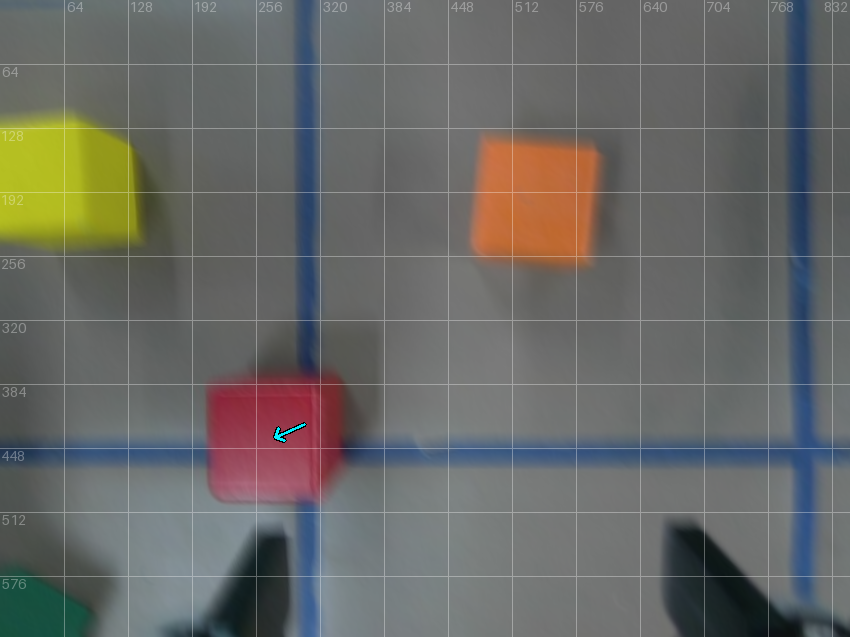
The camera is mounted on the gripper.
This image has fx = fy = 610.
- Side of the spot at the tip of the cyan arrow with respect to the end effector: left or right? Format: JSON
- {"value": "left"}
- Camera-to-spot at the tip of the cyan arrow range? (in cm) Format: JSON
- {"value_cm": 24.4}
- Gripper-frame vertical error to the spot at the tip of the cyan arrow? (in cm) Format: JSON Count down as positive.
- {"down_cm": -0.4}
